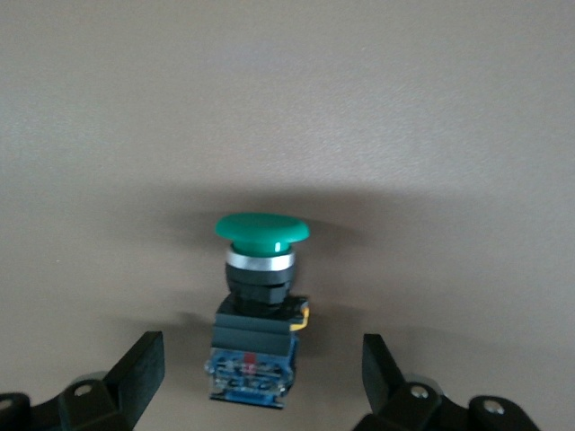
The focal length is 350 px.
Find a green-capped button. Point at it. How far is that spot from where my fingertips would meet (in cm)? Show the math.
Where the fingertips would meet: pixel (266, 343), depth: about 16.4 cm
Green-capped button: pixel (258, 233), depth: about 13.8 cm
Ahead = object depth - fingertip depth = 13.8 - 16.4 = -2.6 cm
Right of the fingertips: about -0.2 cm
Down from the fingertips: about -5.3 cm
Distance = sqrt(ahead^2 + right^2 + down^2) = sqrt((-2.6)^2 + (-0.2)^2 + (-5.3)^2) = 5.9 cm
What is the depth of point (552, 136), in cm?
15.0
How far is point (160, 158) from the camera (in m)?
0.171
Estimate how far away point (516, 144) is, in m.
0.151
